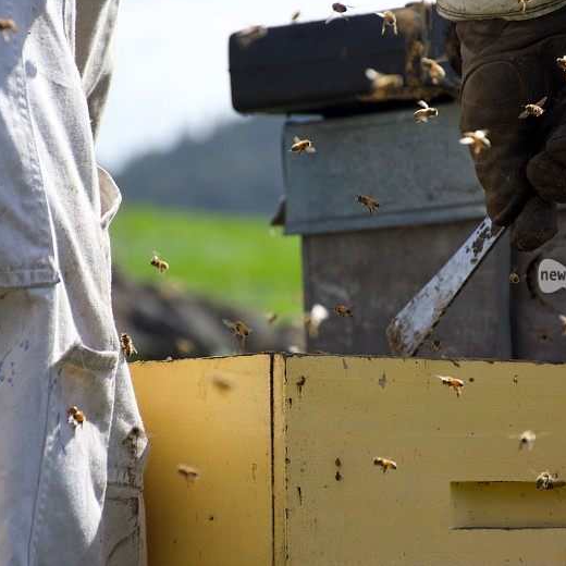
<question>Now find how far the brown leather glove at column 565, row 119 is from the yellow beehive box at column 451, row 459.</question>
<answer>About 1.1 ft apart.</answer>
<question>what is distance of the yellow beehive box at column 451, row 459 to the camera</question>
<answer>It's 4.9 ft away.</answer>
